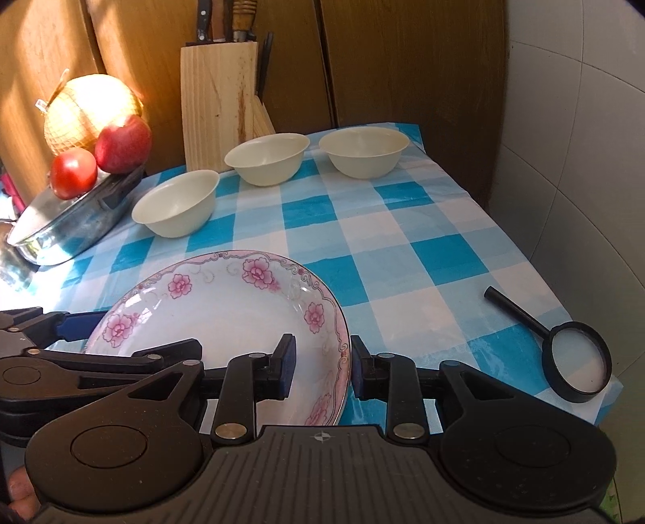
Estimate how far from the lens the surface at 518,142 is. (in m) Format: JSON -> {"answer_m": 0.496}
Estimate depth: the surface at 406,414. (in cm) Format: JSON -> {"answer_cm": 6.3}
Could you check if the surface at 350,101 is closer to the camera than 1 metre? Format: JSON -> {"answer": true}
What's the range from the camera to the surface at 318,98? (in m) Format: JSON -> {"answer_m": 0.467}
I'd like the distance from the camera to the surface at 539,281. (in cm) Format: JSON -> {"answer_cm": 21.9}
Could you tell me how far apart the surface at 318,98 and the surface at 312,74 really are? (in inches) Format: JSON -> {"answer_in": 1.8}
